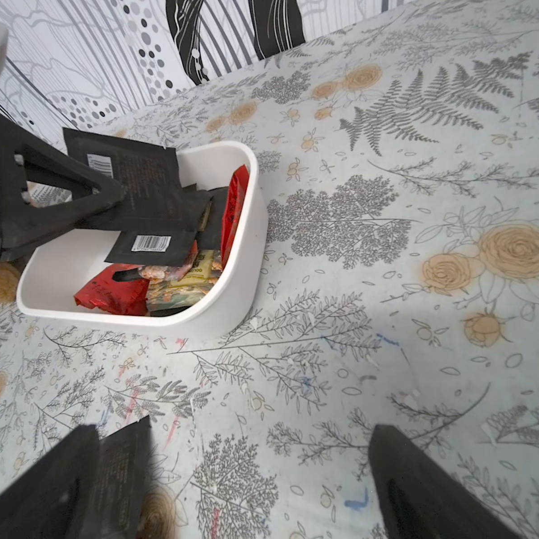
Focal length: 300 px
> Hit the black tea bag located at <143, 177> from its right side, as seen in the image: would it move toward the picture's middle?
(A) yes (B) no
(B) no
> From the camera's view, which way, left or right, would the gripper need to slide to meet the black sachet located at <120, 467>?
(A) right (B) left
(B) left
